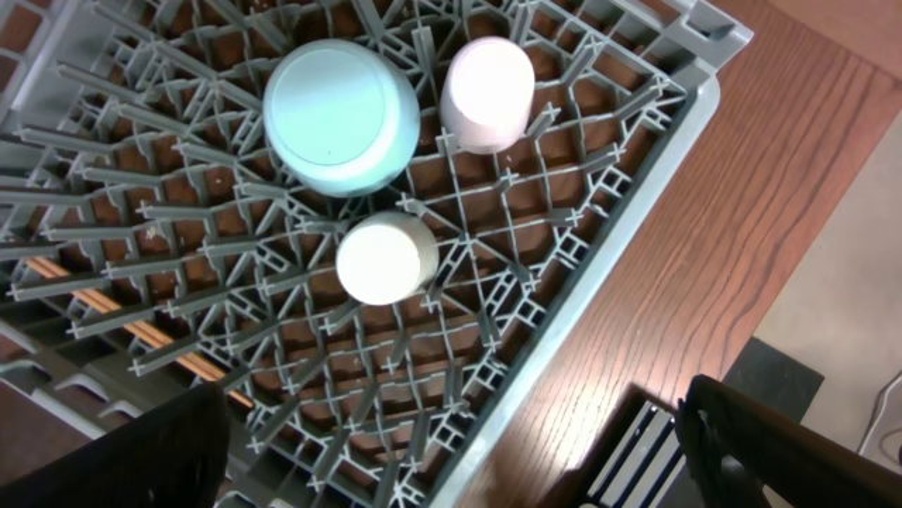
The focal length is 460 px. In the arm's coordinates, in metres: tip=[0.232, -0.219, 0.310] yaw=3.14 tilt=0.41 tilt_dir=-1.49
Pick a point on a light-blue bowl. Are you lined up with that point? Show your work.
Light-blue bowl: pixel (340, 98)
Going straight down, the gripper lands at: (460, 283)
Error right in the image ≈ -0.083 m
Error up in the image ≈ 0.136 m
Image right, in the arm's axes = (cos(yaw), sin(yaw)) = (cos(3.14), sin(3.14)) = (-1.000, 0.002)
Image up, in the arm's axes = (-sin(yaw), cos(yaw)) = (-0.002, -1.000)
Move = error right · image right + error up · image up = -0.083 · (-1.000, 0.002) + 0.136 · (-0.002, -1.000) = (0.083, -0.136) m
Goal = tip + move = (0.232, -0.219) + (0.083, -0.136) = (0.315, -0.355) m
Distance to move = √(0.083² + (-0.136)²) = 0.159 m
Lined up (within 0.02 m)? 0.159 ≥ 0.02, so no
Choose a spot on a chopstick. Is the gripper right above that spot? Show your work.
Chopstick: pixel (151, 336)
Going straight down, the gripper lands at: (460, 283)
Error right in the image ≈ -0.281 m
Error up in the image ≈ -0.051 m
Image right, in the arm's axes = (cos(yaw), sin(yaw)) = (cos(3.14), sin(3.14)) = (-1.000, 0.002)
Image up, in the arm's axes = (-sin(yaw), cos(yaw)) = (-0.002, -1.000)
Move = error right · image right + error up · image up = -0.281 · (-1.000, 0.002) + (-0.051) · (-0.002, -1.000) = (0.281, 0.050) m
Goal = tip + move = (0.232, -0.219) + (0.281, 0.050) = (0.513, -0.169) m
Distance to move = √(0.281² + 0.050²) = 0.285 m
Lined up (within 0.02 m)? 0.285 ≥ 0.02, so no
